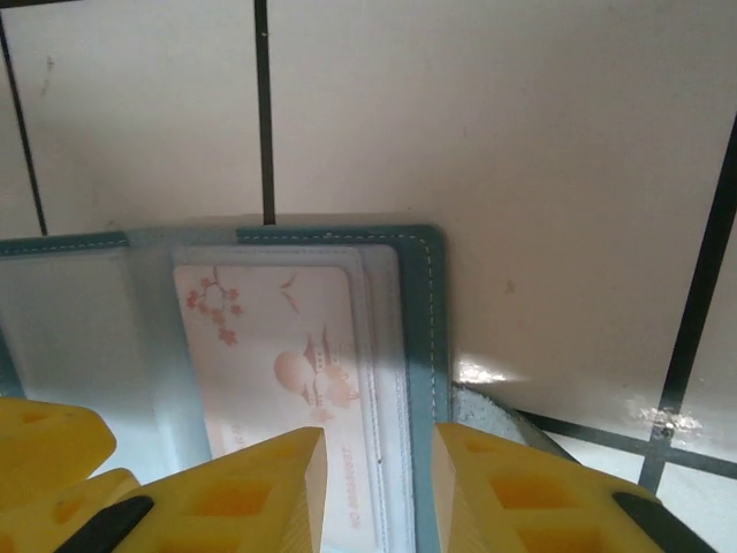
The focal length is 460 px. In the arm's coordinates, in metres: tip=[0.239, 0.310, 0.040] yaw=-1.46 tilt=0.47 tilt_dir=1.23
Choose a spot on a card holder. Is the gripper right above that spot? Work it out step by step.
Card holder: pixel (93, 325)
Going straight down, the gripper lands at: (416, 396)
Gap right in the image: about -0.098 m
Gap up in the image: about 0.011 m
Image right, in the arm's axes = (cos(yaw), sin(yaw)) = (cos(-1.46), sin(-1.46)) = (0.111, -0.994)
Image up, in the arm's axes = (-sin(yaw), cos(yaw)) = (0.994, 0.111)
Move = gap right * image right + gap up * image up = -0.098 * (0.111, -0.994) + 0.011 * (0.994, 0.111) = (0.000, 0.099) m
Target = tip + move = (0.239, 0.310) + (0.000, 0.099) = (0.239, 0.409) m
Length of the move = sqrt(0.000^2 + 0.099^2) = 0.099 m
Lined up (within 0.02 m)? 0.099 >= 0.02, so no
